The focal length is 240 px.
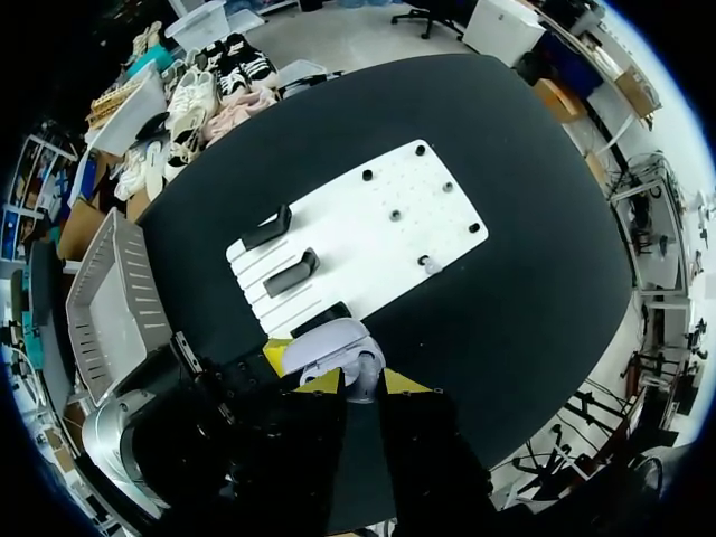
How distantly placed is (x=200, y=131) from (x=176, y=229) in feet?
1.472

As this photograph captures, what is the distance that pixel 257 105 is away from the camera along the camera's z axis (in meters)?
0.451

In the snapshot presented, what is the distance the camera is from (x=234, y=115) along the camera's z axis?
442 millimetres

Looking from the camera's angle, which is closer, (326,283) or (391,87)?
(326,283)

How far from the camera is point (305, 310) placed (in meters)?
0.262

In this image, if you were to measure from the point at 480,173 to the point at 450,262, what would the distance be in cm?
14.3

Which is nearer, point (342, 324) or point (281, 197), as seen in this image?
point (342, 324)

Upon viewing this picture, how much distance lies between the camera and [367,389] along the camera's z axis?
0.348ft

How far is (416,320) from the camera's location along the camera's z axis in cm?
27.0

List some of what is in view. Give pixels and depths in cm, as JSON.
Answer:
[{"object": "case", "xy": [330, 344], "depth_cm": 10.8}]

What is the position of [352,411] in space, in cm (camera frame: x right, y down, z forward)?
(-1.3, 16.5, 26.6)

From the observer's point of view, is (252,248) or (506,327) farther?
(506,327)

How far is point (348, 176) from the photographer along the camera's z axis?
0.876 feet

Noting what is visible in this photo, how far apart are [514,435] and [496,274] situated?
0.905 feet

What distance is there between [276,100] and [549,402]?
93.2 cm

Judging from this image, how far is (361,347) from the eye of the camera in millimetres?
114

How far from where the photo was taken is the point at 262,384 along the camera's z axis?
0.123 m

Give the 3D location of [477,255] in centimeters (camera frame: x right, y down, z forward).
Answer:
(14.5, -3.2, 27.4)
